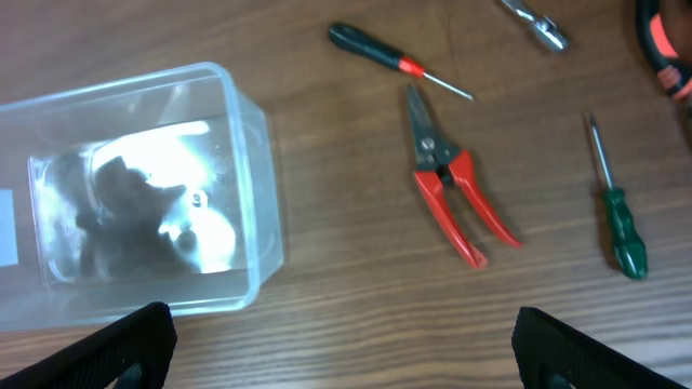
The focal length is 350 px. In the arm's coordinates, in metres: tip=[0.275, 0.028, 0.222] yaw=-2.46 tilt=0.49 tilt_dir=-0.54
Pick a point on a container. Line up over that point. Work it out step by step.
Container: pixel (141, 223)
Going straight down, the gripper lands at: (390, 239)
Gap right in the picture ≈ -0.272 m
Gap up in the picture ≈ 0.011 m
Picture right, in the arm's axes = (cos(yaw), sin(yaw)) = (cos(-2.46), sin(-2.46)) = (-0.777, -0.630)
Picture up, in the arm's axes = (-sin(yaw), cos(yaw)) = (0.630, -0.777)
Move = gap right * picture right + gap up * picture up = -0.272 * (-0.777, -0.630) + 0.011 * (0.630, -0.777) = (0.218, 0.163) m
New position = tip + move = (0.275, 0.028) + (0.218, 0.163) = (0.493, 0.191) m
Distance to move = sqrt(0.218^2 + 0.163^2) = 0.272 m
Lined up already (within 0.02 m)? 0.272 >= 0.02, so no
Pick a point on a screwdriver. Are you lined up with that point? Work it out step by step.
Screwdriver: pixel (349, 38)
Going straight down, the gripper lands at: (390, 239)
Gap right in the picture ≈ -0.036 m
Gap up in the picture ≈ 0.186 m
Picture right, in the arm's axes = (cos(yaw), sin(yaw)) = (cos(-2.46), sin(-2.46)) = (-0.777, -0.630)
Picture up, in the arm's axes = (-sin(yaw), cos(yaw)) = (0.630, -0.777)
Move = gap right * picture right + gap up * picture up = -0.036 * (-0.777, -0.630) + 0.186 * (0.630, -0.777) = (0.145, -0.122) m
New position = tip + move = (0.275, 0.028) + (0.145, -0.122) = (0.420, -0.094) m
Distance to move = sqrt(0.145^2 + (-0.122)^2) = 0.189 m
Lined up (within 0.02 m)? 0.189 >= 0.02, so no
